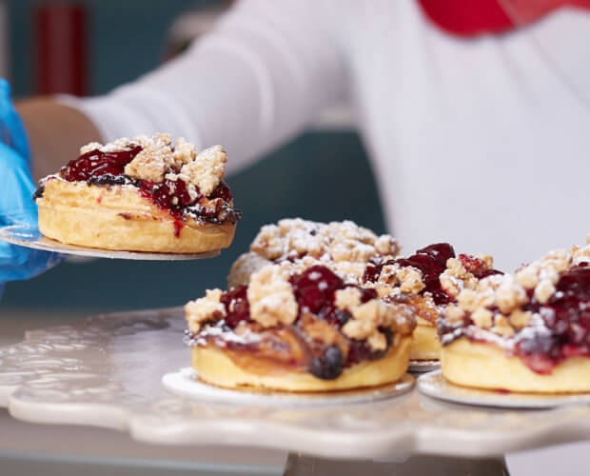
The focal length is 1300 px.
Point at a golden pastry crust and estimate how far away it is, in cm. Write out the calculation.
Pixel: (296, 380)
Edges: (197, 370), (406, 368)
Apparent size = √((406 − 197)² + (370 − 368)²) = 209 px
Actual size ≈ 8.8 cm
Distance = focal length × actual size ÷ apparent size = 1300 × 8.8 ÷ 209 = 54.7 cm
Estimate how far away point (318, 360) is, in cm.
53.3
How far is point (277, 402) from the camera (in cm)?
52.0
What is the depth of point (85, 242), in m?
0.629
